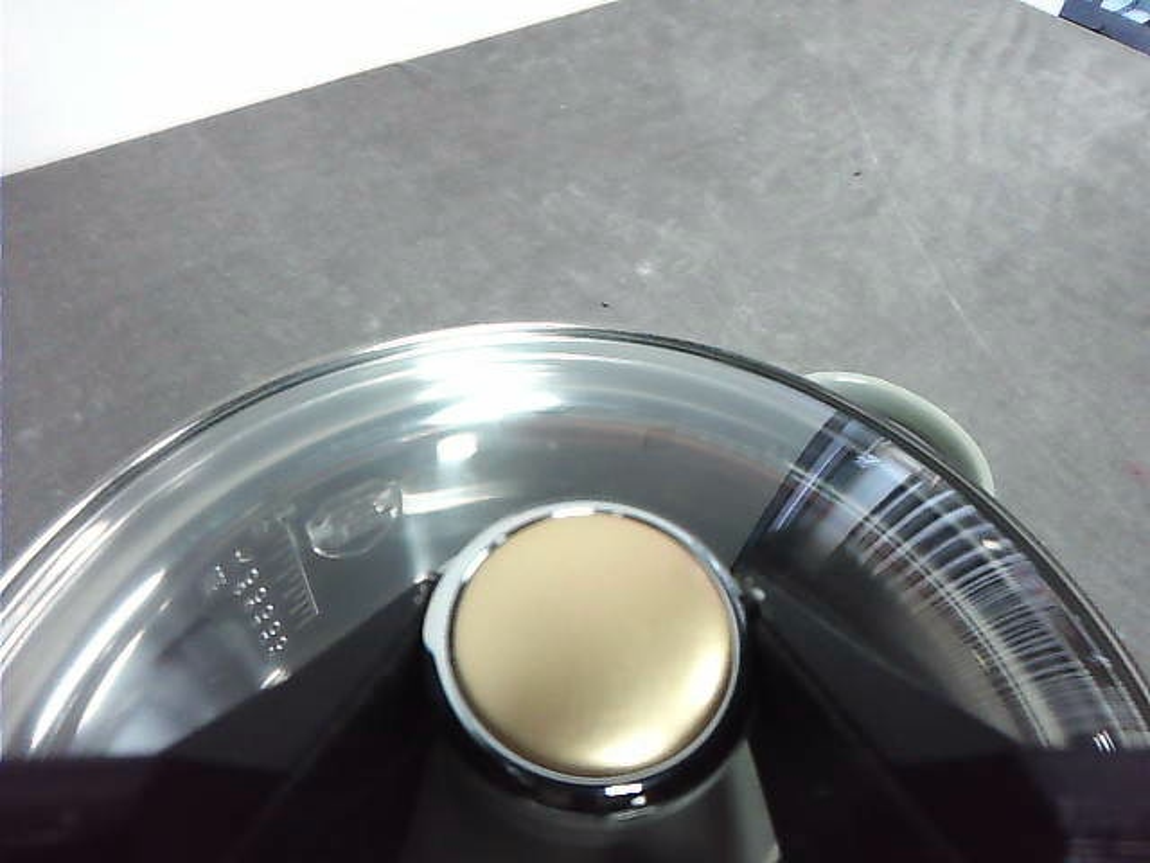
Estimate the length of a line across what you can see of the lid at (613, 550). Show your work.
True size: about 19.5 cm
Endpoints: (45, 535), (1049, 563)
Size in pixels = sqrt((1049 - 45)^2 + (563 - 535)^2) = 1004 px
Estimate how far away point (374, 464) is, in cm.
17.9
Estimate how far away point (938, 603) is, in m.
0.167
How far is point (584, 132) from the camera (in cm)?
55.1
